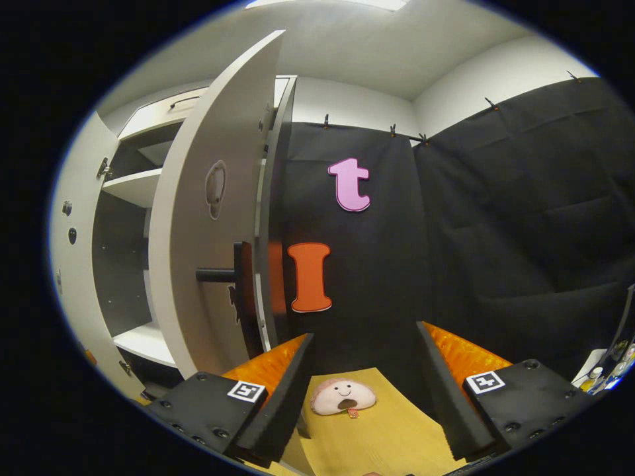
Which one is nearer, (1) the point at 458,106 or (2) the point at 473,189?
(2) the point at 473,189

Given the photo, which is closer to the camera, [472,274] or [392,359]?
[472,274]

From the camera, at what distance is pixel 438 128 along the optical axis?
48.06 inches

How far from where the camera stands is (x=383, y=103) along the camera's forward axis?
1.51 metres

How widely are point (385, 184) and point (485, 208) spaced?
0.48 m

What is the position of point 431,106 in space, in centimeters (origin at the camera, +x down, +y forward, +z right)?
(-130.2, 126.5, 88.6)

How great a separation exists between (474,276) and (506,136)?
63.9 cm

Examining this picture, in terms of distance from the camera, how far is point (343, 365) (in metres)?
0.83

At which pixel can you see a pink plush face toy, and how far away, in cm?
(342,396), 50.4 cm

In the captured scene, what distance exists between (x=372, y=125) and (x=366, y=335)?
1664mm

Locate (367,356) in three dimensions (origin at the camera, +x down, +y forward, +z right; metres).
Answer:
(0.636, 0.830, 0.208)

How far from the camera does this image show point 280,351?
0.385 feet

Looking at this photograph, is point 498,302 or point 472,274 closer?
point 498,302

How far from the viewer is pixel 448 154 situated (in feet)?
2.56

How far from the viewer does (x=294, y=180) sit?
3.012 feet

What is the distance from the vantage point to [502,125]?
1.484 feet

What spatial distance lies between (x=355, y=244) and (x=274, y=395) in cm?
85.3

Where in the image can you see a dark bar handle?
(219, 273)

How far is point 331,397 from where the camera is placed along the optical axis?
1.658 ft
